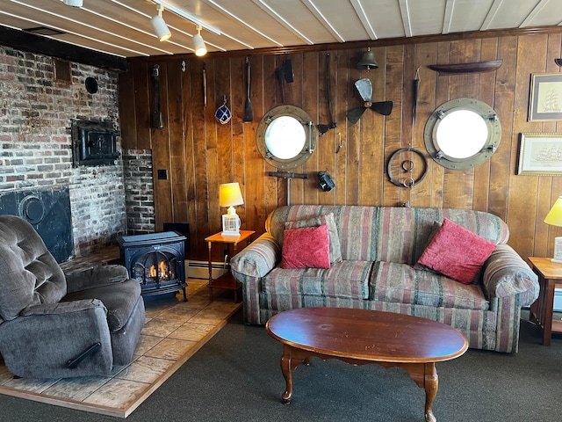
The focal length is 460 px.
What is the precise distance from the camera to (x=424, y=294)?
3148 millimetres

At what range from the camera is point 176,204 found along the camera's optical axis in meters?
4.73

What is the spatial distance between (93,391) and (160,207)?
2440 mm

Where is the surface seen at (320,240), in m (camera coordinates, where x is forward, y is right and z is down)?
(3.66, 0.31, 0.24)

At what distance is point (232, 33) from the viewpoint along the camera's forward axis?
3.61 metres

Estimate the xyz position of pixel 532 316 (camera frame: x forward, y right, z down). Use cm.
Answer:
(354, 195, 82)

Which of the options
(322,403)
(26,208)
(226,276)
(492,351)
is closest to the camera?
(322,403)

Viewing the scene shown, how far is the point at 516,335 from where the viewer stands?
3.02m

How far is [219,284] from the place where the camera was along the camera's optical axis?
4125mm

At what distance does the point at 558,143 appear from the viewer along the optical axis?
11.9 ft

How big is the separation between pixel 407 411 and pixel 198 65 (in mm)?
3546

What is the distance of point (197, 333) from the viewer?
339cm

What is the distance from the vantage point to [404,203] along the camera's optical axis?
4.04 m

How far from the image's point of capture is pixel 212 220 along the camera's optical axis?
464cm

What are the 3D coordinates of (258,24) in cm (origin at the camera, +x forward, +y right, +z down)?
(332, -16, -136)

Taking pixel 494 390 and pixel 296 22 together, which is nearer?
pixel 494 390

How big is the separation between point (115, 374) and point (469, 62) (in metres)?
3.51

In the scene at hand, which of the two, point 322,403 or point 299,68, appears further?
point 299,68

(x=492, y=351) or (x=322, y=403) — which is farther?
(x=492, y=351)

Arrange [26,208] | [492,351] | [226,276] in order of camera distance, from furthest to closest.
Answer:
[226,276] > [26,208] > [492,351]

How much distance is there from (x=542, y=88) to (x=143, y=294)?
366 centimetres

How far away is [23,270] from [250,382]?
1.53 meters

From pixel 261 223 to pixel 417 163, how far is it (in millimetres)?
1577
